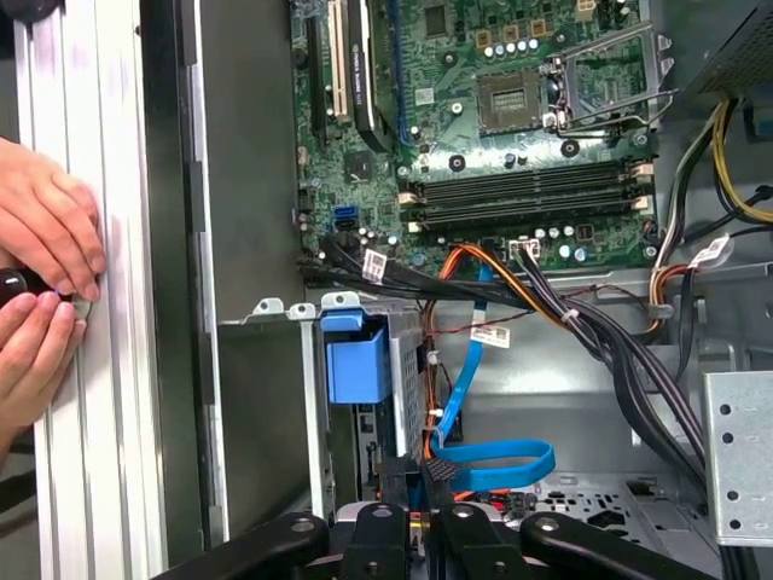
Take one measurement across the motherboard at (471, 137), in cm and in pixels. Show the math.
True size ≈ 25.2 cm
Edge pixels: (297, 137), (655, 137)
Apparent size = 655 − 297 = 358 px
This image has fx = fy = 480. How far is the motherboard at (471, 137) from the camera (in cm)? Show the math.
Distance = focal length × true size ÷ apparent size = 480 × 25.2 ÷ 358 = 33.8 cm
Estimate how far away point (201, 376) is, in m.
0.212
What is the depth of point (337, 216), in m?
0.352
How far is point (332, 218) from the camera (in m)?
0.360
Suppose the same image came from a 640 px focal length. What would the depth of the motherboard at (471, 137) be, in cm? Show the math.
Distance = focal length × true size ÷ apparent size = 640 × 25.2 ÷ 358 = 45.1 cm
